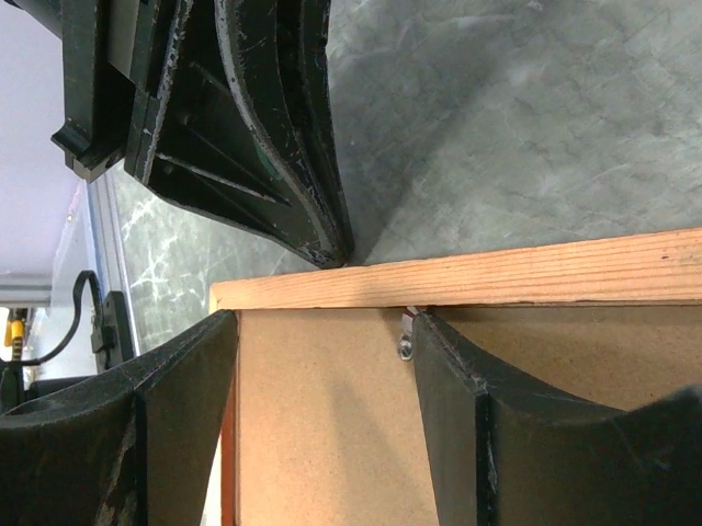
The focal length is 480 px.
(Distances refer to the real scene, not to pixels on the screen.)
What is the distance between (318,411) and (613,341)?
4.60 inches

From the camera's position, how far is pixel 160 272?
1.172 ft

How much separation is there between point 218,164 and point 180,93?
3.0cm

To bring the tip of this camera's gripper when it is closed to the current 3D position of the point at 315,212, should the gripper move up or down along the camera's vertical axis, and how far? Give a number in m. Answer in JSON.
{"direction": "up", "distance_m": 0.036}

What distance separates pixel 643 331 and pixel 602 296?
0.016 meters

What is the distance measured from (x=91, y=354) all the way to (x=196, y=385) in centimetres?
40.4

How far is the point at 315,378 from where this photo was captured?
197 millimetres

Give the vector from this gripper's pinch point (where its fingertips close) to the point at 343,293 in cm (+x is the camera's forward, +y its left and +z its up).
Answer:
(2.4, -0.6, 0.7)

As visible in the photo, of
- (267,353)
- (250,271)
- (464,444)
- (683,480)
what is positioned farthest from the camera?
(250,271)

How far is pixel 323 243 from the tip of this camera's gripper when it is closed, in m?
0.038

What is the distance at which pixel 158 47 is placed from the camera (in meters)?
0.118

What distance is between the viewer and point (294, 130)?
0.496 feet

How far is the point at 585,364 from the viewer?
0.399ft

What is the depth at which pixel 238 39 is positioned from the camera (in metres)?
0.113

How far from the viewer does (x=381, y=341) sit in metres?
0.170

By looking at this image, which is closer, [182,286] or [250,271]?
[250,271]

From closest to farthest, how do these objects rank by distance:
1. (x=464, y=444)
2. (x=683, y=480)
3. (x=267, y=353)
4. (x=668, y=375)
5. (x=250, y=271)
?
(x=683, y=480)
(x=464, y=444)
(x=668, y=375)
(x=267, y=353)
(x=250, y=271)

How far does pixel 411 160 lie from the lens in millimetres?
175

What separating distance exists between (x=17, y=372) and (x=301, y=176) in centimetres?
31.6

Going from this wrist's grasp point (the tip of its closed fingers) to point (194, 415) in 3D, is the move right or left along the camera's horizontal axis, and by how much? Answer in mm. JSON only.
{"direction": "left", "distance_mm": 27}

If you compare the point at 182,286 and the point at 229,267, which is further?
the point at 182,286

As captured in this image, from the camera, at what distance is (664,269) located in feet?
0.321

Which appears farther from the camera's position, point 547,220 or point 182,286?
point 182,286

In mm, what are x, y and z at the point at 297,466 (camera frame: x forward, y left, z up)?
(202, 23, -86)

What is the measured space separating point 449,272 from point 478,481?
6.9 cm

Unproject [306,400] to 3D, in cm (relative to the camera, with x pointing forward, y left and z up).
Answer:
(20.0, 1.9, -5.8)

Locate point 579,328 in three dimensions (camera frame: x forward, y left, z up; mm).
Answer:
(123, -59, -17)
